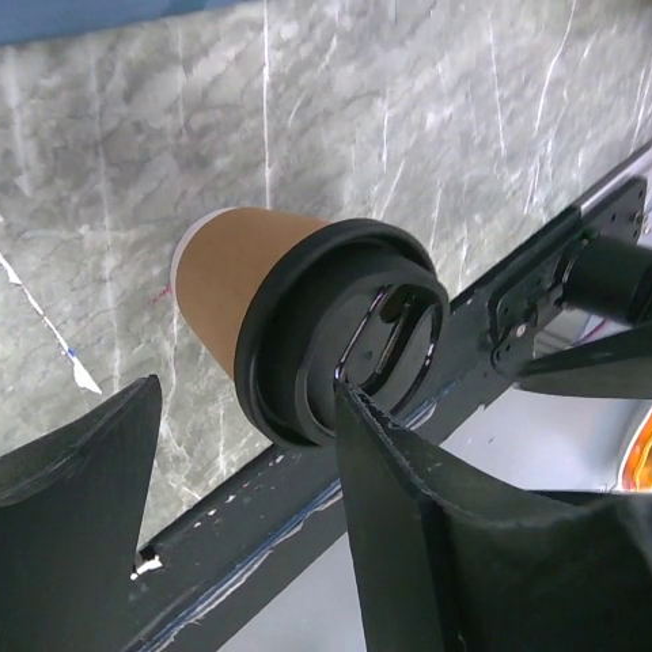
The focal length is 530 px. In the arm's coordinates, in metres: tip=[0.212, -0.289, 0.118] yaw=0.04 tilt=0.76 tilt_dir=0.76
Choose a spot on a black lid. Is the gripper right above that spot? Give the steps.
Black lid: pixel (352, 306)
Going straight down, the gripper lands at: (111, 286)
Gap right in the image ≈ 0.044 m
Gap up in the image ≈ 0.014 m, ignoring height (the point only appears below the landing spot because of the viewpoint)
Image right, in the arm's axes = (cos(yaw), sin(yaw)) = (cos(0.04), sin(0.04)) = (0.999, 0.040)
Image up, in the arm's axes = (-sin(yaw), cos(yaw)) = (-0.040, 0.999)
Move = gap right × image right + gap up × image up = 0.044 × (0.999, 0.040) + 0.014 × (-0.040, 0.999) = (0.043, 0.016) m
Goal = tip + move = (0.212, -0.289) + (0.043, 0.016) = (0.255, -0.273) m
Distance to move = √(0.043² + 0.016²) = 0.046 m
Lined up (within 0.02 m)? 0.046 ≥ 0.02, so no
